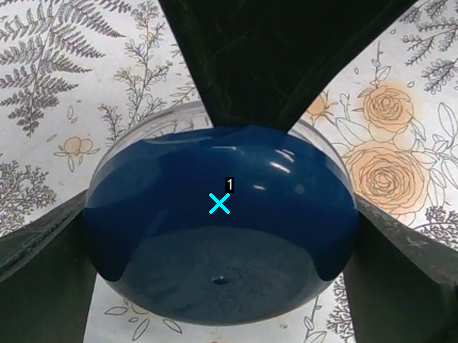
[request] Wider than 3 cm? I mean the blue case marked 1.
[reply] yes
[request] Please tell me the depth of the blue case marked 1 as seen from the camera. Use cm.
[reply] 11.0 cm or so.
